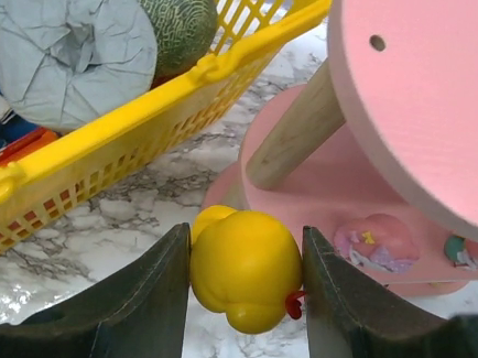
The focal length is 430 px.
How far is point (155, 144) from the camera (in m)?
0.44
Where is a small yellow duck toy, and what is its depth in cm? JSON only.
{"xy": [245, 259], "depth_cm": 12.7}
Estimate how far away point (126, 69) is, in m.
0.29
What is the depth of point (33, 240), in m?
0.45
